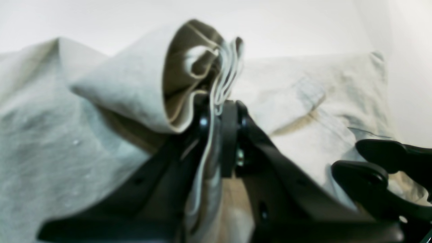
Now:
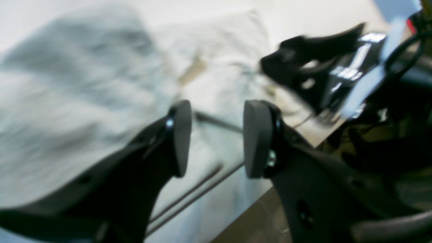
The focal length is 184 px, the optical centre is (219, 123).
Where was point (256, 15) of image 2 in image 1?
[380, 58]
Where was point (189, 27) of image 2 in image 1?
[303, 62]
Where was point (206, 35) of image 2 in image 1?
[319, 75]
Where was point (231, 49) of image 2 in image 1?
[344, 96]
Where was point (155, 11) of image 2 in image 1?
[271, 39]
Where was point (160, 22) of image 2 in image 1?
[275, 51]
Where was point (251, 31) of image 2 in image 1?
[371, 78]
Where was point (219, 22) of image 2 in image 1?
[336, 62]
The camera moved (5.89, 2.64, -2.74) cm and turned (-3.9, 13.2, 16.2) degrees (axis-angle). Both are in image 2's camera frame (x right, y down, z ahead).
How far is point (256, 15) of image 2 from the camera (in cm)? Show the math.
In image 1: (380, 58)
Lens distortion: small
Corrected for the turn = (380, 58) rotated by (3.9, -13.2, -16.2) degrees = (299, 21)
Parallax in x = 299 - 256 = 43 px
Pixels from centre = 299 - 219 = 80 px
Depth = (focal length * move right - pixels from centre * move ahead) / parallax = (184 * 5.89 - 80 * (-2.74)) / 43 = (1083.76 - (-219.2)) / 43 = 1302.96 / 43 = 30.3 cm
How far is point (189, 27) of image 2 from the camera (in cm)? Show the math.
In image 1: (303, 62)
Lens distortion: small
Corrected for the turn = (303, 62) rotated by (3.9, -13.2, -16.2) degrees = (237, 38)
Parallax in x = 237 - 189 = 48 px
Pixels from centre = 237 - 219 = 18 px
Depth = (focal length * move right - pixels from centre * move ahead) / parallax = (184 * 5.89 - 18 * (-2.74)) / 48 = (1083.76 - (-49.32)) / 48 = 1133.08 / 48 = 23.6 cm
